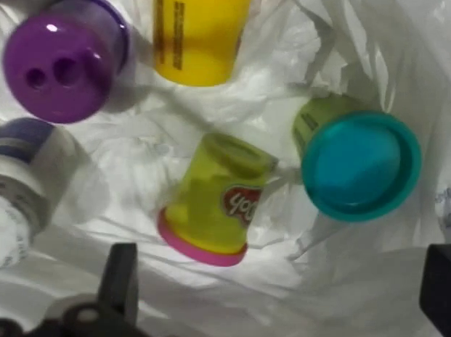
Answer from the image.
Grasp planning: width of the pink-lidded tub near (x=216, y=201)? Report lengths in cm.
Probably around 4.1 cm.
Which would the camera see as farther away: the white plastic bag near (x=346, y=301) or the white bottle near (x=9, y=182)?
The farther one is the white plastic bag.
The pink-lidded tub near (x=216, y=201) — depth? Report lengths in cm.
Estimated at 25.9 cm.
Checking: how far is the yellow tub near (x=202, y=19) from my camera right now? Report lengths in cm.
21.4 cm or so.
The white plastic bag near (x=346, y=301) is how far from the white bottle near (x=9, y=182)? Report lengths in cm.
Looks like 19.1 cm.
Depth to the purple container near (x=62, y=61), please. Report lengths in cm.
21.5 cm.
